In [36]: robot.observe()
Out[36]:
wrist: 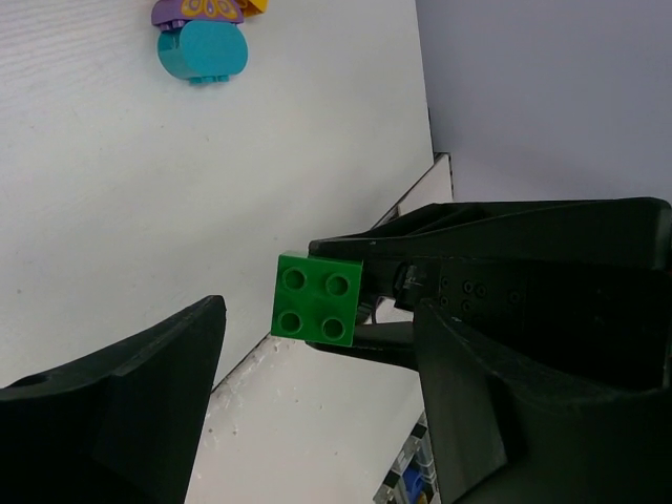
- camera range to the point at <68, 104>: 26.8 cm
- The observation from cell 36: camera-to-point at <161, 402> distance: 9.5 cm
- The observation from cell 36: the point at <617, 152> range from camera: 58.3 cm
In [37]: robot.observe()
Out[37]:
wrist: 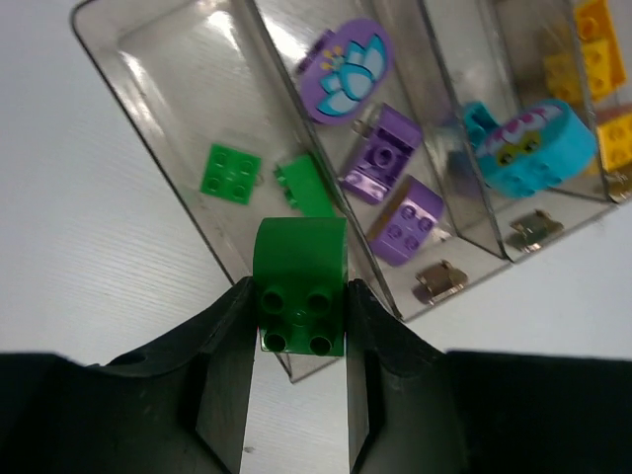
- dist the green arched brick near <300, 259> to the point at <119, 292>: 19.0 cm
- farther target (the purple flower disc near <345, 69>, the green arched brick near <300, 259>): the purple flower disc
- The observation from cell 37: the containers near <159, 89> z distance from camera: 23.4 cm
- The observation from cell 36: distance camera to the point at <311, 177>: 47.1 cm
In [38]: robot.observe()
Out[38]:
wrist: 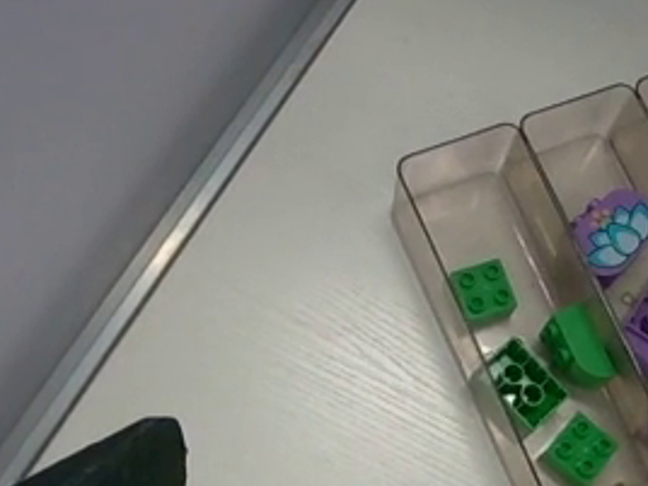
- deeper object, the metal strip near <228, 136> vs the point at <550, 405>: the metal strip near <228, 136>
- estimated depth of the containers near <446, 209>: 59.0 cm
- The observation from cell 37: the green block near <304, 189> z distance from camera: 23.2 cm
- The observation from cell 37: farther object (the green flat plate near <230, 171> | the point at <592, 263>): the point at <592, 263>
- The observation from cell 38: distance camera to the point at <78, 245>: 54.7 cm
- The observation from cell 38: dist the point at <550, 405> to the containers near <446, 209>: 13.9 cm
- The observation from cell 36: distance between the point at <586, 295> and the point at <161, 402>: 14.8 cm
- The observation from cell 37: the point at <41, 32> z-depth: 21.7 cm
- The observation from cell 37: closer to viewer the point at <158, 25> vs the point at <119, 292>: the point at <158, 25>
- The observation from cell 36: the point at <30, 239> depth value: 26.7 cm
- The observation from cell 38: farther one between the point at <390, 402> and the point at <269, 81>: the point at <269, 81>
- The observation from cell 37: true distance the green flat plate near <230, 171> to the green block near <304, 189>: 4.4 cm
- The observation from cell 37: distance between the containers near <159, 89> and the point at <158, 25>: 3.5 cm
